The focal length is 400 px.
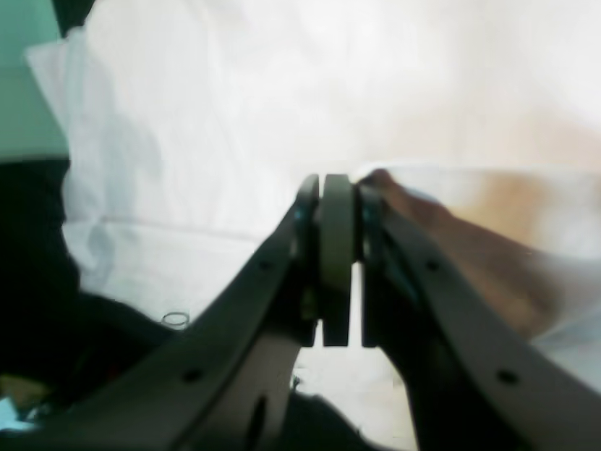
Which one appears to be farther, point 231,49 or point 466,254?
point 231,49

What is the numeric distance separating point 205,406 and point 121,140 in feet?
1.48

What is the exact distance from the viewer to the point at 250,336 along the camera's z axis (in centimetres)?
6.7

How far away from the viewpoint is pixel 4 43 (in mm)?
517

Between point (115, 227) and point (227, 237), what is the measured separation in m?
0.23

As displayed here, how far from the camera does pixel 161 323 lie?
0.48 metres

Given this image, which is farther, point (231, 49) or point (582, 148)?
point (231, 49)

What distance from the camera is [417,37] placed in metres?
0.19

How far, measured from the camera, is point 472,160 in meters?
0.18

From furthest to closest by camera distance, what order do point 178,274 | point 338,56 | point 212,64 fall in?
point 178,274, point 212,64, point 338,56

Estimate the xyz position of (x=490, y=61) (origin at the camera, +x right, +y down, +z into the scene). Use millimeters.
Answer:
(84, -73, 168)

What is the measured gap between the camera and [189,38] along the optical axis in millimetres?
324

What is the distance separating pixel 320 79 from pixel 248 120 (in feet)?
0.25

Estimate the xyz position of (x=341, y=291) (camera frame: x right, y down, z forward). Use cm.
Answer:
(1.0, 1.6, 9.5)

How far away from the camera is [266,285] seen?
7.9 centimetres

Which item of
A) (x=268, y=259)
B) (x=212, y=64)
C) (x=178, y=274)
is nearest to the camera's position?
(x=268, y=259)

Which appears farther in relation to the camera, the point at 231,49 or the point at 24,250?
the point at 24,250

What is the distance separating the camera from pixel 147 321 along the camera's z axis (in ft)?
1.67

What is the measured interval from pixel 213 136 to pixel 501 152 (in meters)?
0.23

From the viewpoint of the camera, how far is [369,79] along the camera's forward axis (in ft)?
0.71

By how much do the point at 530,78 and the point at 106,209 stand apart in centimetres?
49.8

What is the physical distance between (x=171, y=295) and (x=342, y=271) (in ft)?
1.28

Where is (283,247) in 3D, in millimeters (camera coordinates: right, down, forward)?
(-3, 5, 90)
